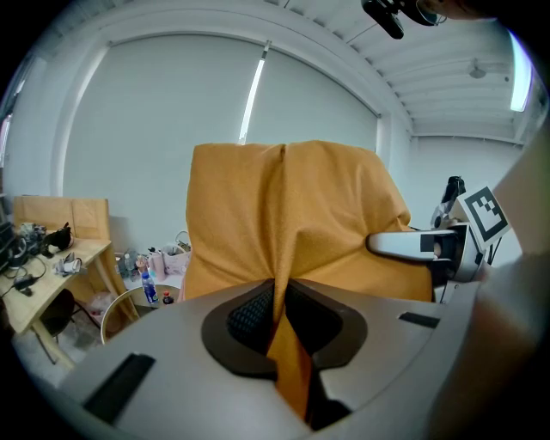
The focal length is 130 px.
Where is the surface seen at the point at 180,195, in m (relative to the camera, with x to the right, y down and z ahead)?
(-0.712, -0.167, 0.826)

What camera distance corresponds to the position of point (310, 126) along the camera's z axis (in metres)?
1.03

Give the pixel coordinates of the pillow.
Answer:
[292, 224]

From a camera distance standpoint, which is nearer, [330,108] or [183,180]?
[183,180]

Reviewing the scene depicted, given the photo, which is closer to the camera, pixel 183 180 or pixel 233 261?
pixel 233 261

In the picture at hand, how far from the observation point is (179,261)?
31.22 inches

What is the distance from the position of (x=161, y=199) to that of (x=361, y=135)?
216.5 cm

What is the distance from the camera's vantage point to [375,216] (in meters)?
0.14

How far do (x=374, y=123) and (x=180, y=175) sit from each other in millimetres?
2366

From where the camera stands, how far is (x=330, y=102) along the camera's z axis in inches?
40.03

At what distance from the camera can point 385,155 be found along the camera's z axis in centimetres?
136.8

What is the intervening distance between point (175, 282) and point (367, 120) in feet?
8.78

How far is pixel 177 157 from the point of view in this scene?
0.74 m

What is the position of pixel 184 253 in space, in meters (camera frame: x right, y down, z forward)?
(-0.662, 0.258, 0.804)

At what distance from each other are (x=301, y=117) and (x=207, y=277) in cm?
130.8

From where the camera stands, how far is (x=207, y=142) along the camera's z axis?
795mm

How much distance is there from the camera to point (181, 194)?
82.9cm

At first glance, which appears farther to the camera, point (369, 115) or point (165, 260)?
point (369, 115)
